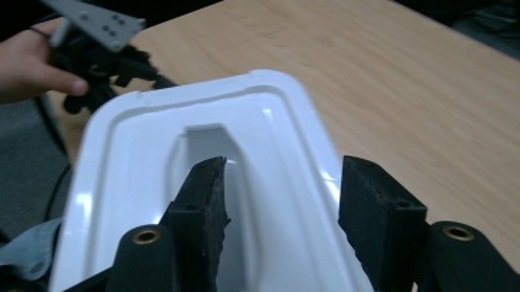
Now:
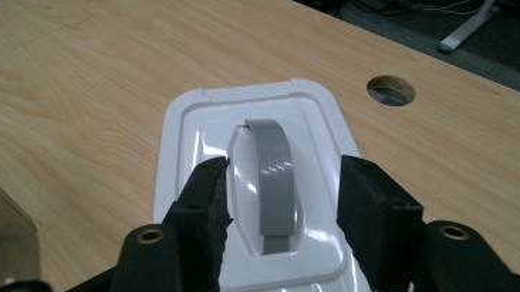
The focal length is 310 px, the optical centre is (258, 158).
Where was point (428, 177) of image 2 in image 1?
out of view
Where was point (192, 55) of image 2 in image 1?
[373, 73]
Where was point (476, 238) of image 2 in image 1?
on the gripper
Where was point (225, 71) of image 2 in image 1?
[404, 90]
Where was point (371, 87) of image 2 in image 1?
out of view
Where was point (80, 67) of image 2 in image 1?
[282, 71]
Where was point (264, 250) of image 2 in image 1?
hidden
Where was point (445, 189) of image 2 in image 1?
out of view
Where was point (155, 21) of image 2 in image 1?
[336, 39]
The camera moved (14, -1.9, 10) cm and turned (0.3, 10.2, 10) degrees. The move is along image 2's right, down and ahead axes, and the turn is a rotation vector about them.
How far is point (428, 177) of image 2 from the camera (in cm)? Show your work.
In image 1: out of view, so can't triangulate
Estimated depth ~ 26.0 cm
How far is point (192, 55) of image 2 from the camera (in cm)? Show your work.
In image 1: (373, 73)
Lens distortion: small
Corrected for the turn = (373, 73) rotated by (-0.3, -10.2, -10) degrees = (298, 65)
Shift in x = 298 - 192 = 106 px
Pixels from centre = 298 - 258 = 40 px
Depth = (focal length * move right - pixels from centre * move ahead) / shift = (310 * 14 - 40 * 10) / 106 = (4340 - 400) / 106 = 3940 / 106 = 37.2 cm
